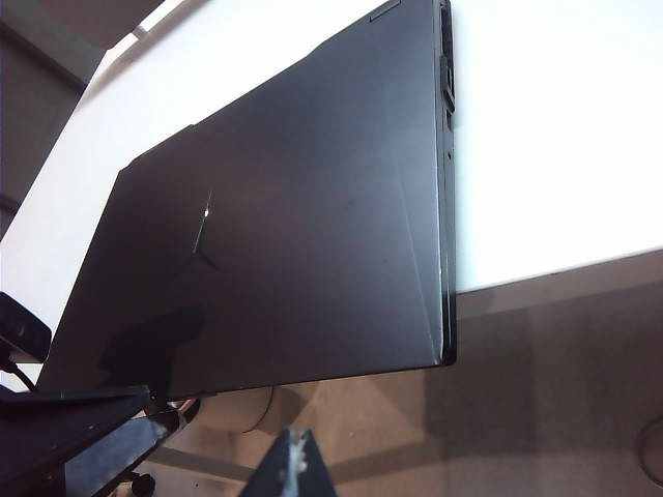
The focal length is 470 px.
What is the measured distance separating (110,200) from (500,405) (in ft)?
2.608

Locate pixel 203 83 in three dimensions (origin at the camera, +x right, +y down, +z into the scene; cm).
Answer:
(-15.8, -19.3, 55.8)

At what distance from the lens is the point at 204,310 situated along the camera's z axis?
0.931 ft

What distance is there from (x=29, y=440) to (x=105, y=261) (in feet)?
0.719

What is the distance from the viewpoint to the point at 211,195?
35.0 centimetres

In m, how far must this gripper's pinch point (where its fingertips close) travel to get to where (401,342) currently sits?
0.096

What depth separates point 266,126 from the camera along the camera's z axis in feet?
1.131

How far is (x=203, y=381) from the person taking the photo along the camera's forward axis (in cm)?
25.3

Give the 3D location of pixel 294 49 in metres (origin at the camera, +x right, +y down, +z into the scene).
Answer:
(-0.040, -0.186, 0.443)

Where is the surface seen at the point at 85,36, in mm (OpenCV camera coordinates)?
(-502, -420, 942)

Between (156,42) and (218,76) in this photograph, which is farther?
(156,42)

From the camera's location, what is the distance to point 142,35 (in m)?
0.916

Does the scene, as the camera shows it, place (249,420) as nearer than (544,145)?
No

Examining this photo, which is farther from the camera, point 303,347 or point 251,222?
point 251,222

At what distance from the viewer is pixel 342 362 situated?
7.85 inches

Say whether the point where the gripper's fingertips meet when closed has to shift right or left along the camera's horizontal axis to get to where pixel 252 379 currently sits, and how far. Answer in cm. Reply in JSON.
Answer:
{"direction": "left", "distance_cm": 3.3}

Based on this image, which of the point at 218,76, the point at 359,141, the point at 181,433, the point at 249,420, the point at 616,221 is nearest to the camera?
the point at 616,221

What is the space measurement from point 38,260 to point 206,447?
0.959 m

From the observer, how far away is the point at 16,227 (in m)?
0.787

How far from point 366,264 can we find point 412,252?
0.080 ft

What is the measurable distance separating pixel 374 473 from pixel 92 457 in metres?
0.866

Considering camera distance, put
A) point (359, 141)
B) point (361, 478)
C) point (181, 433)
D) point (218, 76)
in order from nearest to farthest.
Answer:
point (359, 141) < point (218, 76) < point (361, 478) < point (181, 433)

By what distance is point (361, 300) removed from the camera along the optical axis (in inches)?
8.26

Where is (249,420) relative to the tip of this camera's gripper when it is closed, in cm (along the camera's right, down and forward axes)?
(-22.8, 43.0, 117.4)

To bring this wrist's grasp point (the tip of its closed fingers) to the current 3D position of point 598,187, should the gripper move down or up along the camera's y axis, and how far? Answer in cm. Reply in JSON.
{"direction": "up", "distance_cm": 6.1}

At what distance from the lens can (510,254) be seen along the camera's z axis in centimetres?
19.8

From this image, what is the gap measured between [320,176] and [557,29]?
146 mm
